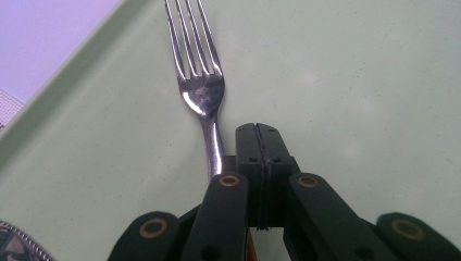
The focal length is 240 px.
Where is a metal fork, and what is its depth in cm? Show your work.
Position in the image: (200, 81)
Opposite edges: (180, 91), (223, 82)
Size in pixels = √((223 - 180)² + (91 - 82)²) = 44 px
Physical size ≈ 2.4 cm
Depth = focal length × physical size / size in pixels = 240 × 2.4 / 44 = 13.1 cm
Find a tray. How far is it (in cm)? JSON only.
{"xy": [341, 69], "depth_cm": 12.9}
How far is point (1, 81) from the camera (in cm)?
13.8
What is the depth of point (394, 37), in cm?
13.4
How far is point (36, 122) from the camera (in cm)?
12.0
